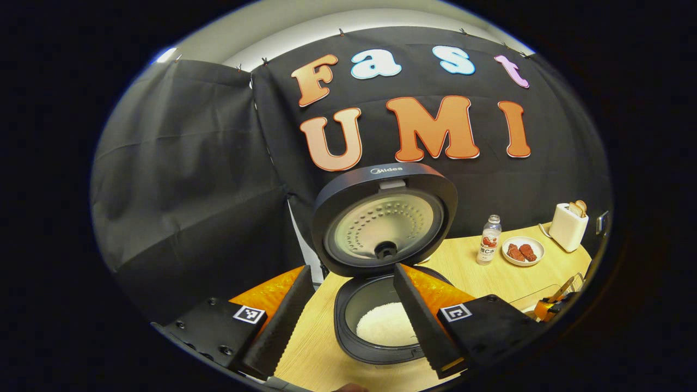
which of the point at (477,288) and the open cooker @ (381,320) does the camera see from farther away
The point at (477,288)
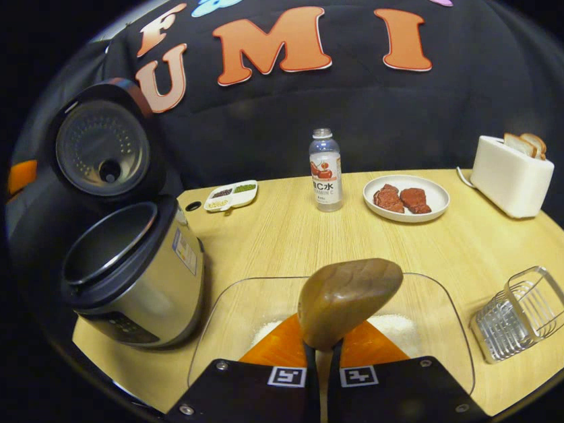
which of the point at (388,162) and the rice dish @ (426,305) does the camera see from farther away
The point at (388,162)
